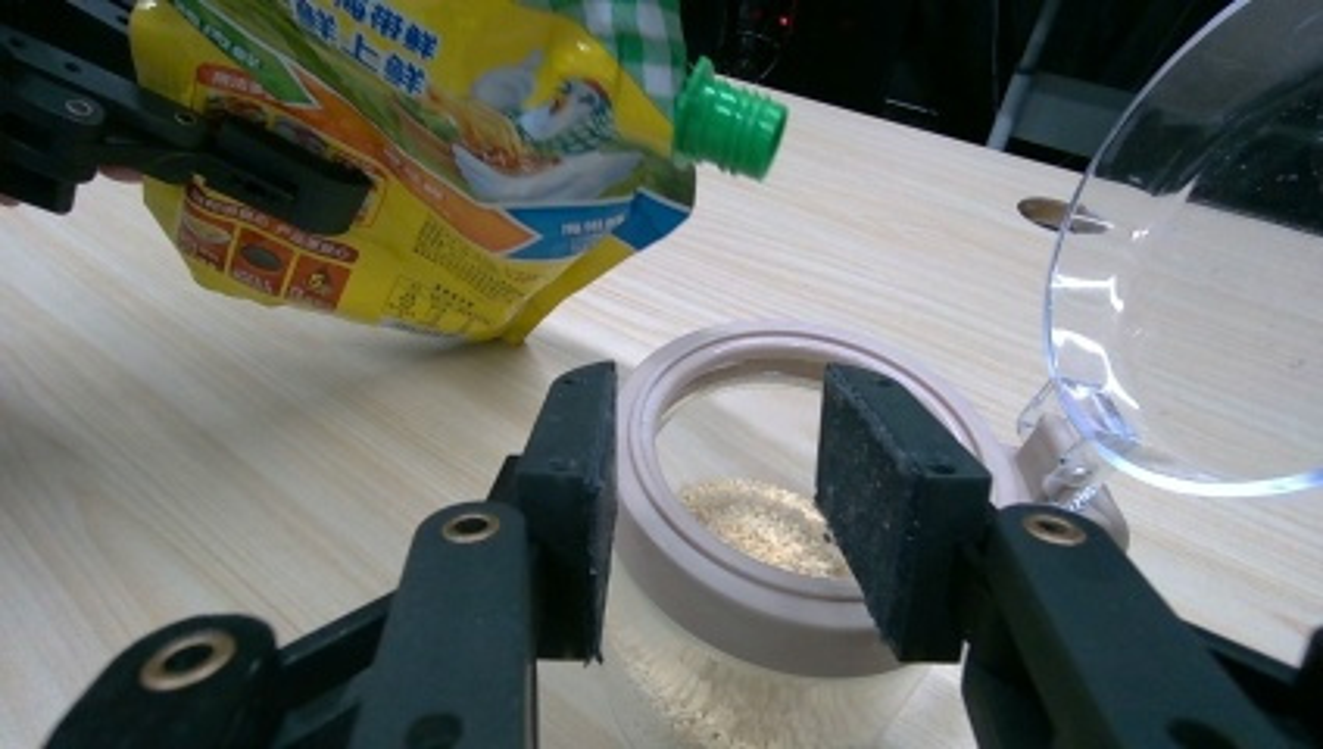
Prompt: Looking through the camera, which side of the pouch at <422, 188> does the green cap at <734, 129> sit on, right or left?
Response: right

Prompt: If you removed whichever of the green cap at <734, 129> or the pouch at <422, 188> is further left in the image, which would remain?
Response: the green cap

